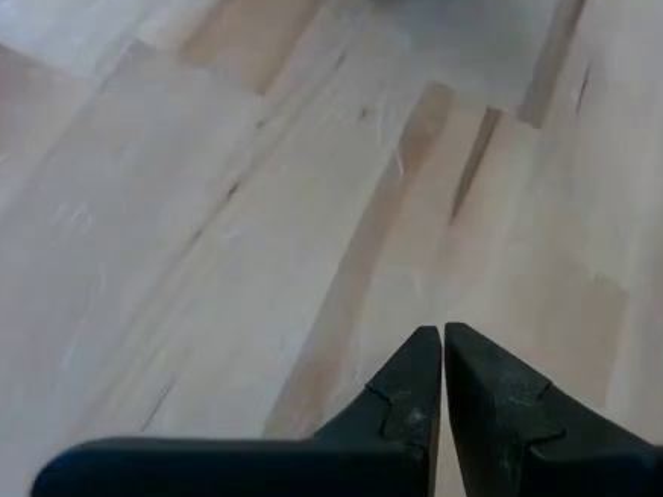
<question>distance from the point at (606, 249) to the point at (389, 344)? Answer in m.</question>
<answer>Roughly 0.079 m</answer>
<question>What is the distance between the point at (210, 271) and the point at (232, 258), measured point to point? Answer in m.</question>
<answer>Roughly 0.007 m</answer>
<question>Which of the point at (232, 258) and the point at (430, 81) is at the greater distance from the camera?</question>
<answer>The point at (430, 81)</answer>
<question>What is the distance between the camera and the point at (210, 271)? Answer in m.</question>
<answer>Roughly 0.140 m</answer>
